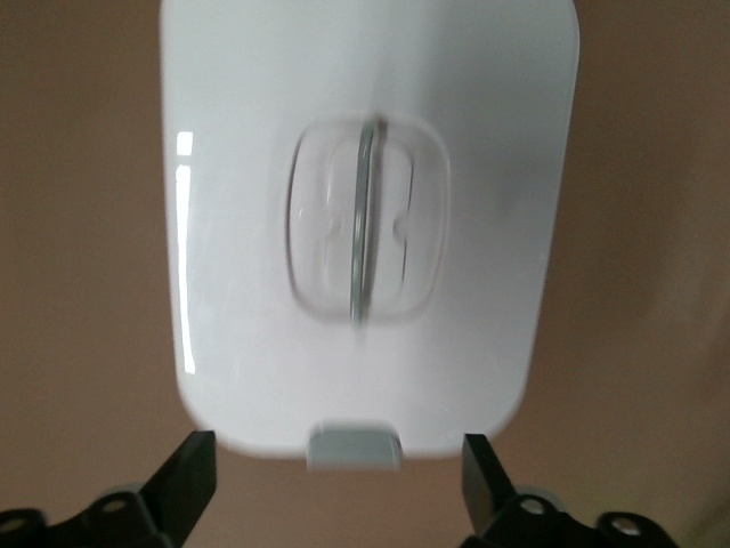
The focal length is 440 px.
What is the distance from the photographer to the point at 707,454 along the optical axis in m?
0.512

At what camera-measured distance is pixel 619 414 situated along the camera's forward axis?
0.464m

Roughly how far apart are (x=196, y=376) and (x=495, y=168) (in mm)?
239

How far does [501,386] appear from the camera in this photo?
1.011 ft

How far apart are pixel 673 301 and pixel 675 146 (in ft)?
0.505

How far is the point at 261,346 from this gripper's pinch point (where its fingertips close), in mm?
141

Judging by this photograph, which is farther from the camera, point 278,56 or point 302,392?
point 302,392

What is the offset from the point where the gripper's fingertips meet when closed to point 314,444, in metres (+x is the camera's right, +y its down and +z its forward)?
(-0.027, 0.052, 0.141)

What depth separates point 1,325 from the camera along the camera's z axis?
0.380m

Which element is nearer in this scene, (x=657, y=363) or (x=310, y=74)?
(x=310, y=74)

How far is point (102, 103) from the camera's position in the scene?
11.92 inches

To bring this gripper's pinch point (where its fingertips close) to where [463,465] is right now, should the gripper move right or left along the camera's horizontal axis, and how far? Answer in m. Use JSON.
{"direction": "right", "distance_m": 0.043}

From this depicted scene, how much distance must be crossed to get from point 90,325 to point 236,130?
0.237 m

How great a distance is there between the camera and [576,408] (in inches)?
17.72

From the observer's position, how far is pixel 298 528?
45.4 centimetres

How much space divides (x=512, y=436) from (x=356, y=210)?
0.309 m

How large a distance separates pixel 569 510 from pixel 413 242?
0.403 m

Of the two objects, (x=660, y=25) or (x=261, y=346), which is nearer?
(x=261, y=346)

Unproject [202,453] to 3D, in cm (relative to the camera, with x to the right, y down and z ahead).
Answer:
(-5.3, 5.6, 14.1)

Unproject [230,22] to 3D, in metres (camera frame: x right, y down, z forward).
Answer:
(-0.079, -0.147, 0.252)

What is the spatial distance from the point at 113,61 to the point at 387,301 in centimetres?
24.4

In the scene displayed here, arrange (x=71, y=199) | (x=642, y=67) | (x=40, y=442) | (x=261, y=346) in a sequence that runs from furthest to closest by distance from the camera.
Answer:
(x=40, y=442), (x=642, y=67), (x=71, y=199), (x=261, y=346)

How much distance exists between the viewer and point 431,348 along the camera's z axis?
0.298 m

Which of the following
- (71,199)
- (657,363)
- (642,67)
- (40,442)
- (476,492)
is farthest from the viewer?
(657,363)

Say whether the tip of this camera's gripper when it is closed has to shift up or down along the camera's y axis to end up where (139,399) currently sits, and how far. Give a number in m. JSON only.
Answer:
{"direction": "down", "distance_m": 0.049}

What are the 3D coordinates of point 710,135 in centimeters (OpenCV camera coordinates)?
(30.8, -12.9, 39.5)

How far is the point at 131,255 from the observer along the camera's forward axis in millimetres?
347
